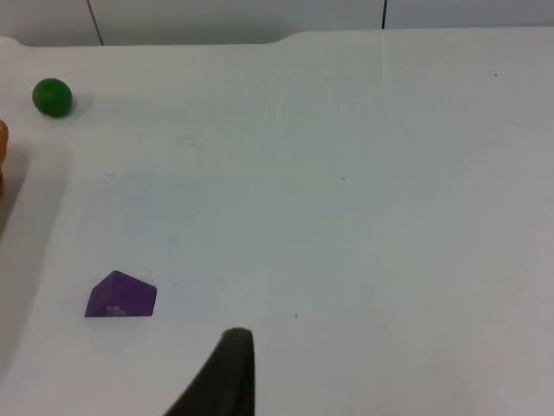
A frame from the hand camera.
nearest to cam (point (x=327, y=43)|point (x=345, y=361))	Point (x=345, y=361).
nearest to cam (point (x=30, y=55)|point (x=236, y=149))	Point (x=236, y=149).
camera range gap point (x=414, y=28) over point (x=164, y=128)	13.0 cm.
